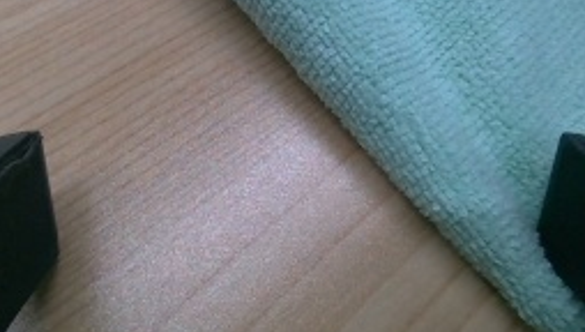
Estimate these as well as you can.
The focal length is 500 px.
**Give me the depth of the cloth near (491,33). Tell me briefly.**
About 4.2 inches from the camera.

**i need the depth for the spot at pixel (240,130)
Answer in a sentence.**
I'd say 4.2 inches.

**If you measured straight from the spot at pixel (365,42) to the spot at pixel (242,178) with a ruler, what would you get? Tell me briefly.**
Just about 1.4 inches.

